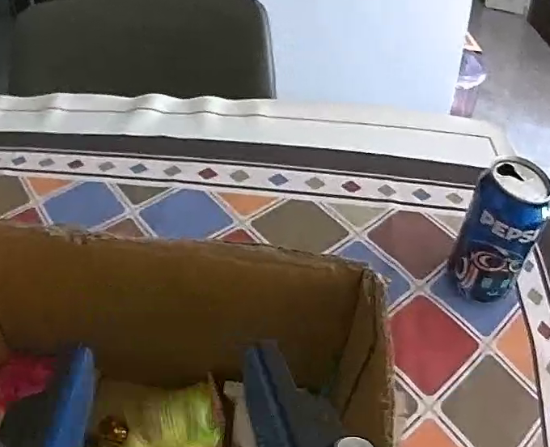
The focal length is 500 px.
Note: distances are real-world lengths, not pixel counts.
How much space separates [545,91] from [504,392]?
7.761 ft

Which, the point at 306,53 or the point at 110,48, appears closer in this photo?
the point at 110,48

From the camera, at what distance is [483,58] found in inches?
94.76

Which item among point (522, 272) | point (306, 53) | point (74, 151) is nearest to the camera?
point (522, 272)

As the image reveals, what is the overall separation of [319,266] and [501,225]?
0.605 feet

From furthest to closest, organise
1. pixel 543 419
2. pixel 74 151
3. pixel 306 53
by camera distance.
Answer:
pixel 306 53, pixel 74 151, pixel 543 419

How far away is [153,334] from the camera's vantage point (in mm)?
272

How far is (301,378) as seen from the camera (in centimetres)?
28.8

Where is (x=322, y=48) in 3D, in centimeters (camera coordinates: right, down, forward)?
(14.4, -47.7, 131.8)

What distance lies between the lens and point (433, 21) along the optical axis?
124.1 centimetres

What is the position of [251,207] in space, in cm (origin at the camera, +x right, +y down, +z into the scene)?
(-2.1, -1.5, 46.4)

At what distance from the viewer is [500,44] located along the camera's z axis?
2569 mm

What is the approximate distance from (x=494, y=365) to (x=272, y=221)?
231 mm

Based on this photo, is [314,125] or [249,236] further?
[314,125]

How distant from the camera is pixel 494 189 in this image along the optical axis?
33.5 cm

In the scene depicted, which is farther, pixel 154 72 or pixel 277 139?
pixel 154 72

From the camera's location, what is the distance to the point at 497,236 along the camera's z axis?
0.342m

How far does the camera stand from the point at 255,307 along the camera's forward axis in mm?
244

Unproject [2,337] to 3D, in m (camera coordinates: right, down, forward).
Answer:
(-0.183, 0.080, 0.299)

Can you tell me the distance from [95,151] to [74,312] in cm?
29.7

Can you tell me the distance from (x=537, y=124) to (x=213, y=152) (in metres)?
1.962

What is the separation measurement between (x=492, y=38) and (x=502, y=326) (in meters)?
2.785

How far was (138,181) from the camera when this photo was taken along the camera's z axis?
48.6cm
